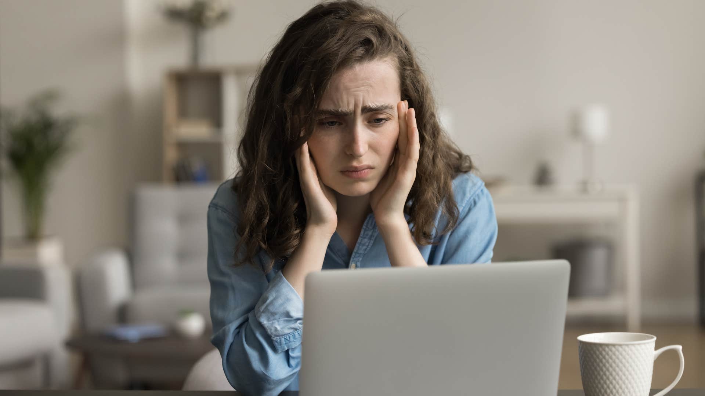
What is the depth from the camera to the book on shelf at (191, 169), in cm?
468.4
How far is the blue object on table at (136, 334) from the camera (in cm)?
249.5
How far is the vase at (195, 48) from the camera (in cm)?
478.1
